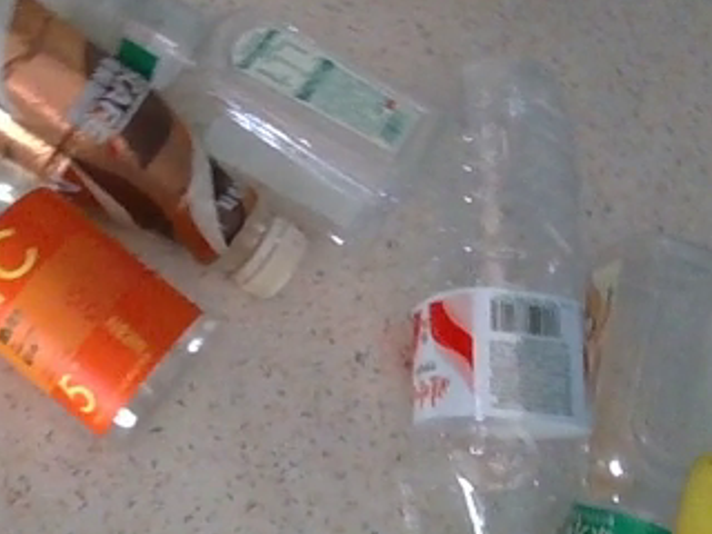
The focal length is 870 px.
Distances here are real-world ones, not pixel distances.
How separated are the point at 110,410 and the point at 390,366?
0.14 metres

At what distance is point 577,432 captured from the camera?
13.65 inches

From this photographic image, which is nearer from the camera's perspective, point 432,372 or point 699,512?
point 699,512

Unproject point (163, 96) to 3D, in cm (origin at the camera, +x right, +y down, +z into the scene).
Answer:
(-7.8, -6.9, 34.3)

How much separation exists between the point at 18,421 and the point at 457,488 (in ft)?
0.55

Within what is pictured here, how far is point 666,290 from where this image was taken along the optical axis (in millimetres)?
379

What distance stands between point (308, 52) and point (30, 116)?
0.11 m

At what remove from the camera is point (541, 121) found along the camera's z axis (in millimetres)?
373

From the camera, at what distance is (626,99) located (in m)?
0.48

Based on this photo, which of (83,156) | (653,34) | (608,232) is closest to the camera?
(83,156)

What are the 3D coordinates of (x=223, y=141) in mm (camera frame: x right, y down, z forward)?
(-53, -50, 344)

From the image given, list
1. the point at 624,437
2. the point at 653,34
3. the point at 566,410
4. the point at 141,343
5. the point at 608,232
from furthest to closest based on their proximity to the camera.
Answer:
1. the point at 653,34
2. the point at 608,232
3. the point at 624,437
4. the point at 566,410
5. the point at 141,343

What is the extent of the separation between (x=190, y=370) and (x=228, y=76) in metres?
0.12

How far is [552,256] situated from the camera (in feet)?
1.18

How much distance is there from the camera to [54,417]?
0.33 m

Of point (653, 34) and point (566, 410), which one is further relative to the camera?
point (653, 34)

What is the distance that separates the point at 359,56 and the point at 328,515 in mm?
212

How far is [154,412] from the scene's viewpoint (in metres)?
0.35

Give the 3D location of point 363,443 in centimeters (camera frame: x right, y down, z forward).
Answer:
(0.2, 7.2, 37.4)

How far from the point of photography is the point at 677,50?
0.50 meters

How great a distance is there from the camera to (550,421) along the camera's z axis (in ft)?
1.11

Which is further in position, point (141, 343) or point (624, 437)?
point (624, 437)
